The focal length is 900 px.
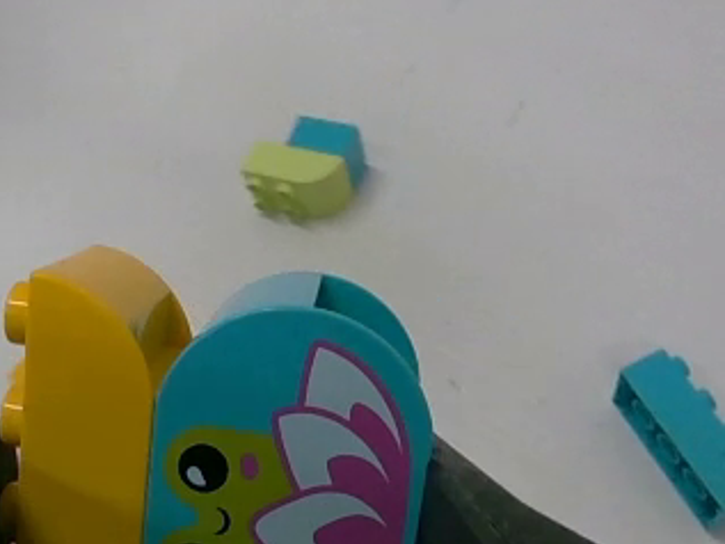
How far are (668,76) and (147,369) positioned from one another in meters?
0.406

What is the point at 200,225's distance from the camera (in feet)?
1.528

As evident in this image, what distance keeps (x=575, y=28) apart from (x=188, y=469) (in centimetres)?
42.6

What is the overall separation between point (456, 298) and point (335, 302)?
0.944 ft

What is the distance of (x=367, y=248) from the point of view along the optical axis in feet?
1.455

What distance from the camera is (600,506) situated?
0.366 meters

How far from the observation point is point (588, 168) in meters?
0.449

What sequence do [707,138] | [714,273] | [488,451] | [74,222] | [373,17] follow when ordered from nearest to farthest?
[488,451] → [714,273] → [707,138] → [74,222] → [373,17]

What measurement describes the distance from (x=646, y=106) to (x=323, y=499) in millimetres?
386

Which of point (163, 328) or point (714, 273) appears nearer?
point (163, 328)

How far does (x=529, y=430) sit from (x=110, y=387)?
0.289 metres

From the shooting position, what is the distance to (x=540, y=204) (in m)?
0.442

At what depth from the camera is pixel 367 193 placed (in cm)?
46.0

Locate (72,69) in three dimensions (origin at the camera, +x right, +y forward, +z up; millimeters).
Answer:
(-178, 540, 124)

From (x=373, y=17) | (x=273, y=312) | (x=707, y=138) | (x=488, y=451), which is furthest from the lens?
(x=373, y=17)

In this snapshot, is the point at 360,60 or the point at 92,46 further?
the point at 92,46

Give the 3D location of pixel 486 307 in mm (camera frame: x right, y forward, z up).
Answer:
(55, 418, -17)

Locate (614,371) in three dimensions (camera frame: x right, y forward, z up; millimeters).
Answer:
(105, 395, -43)

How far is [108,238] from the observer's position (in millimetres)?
470

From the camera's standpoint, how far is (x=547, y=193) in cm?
44.5

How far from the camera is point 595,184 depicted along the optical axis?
44.4 centimetres

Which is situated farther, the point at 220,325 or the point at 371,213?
the point at 371,213
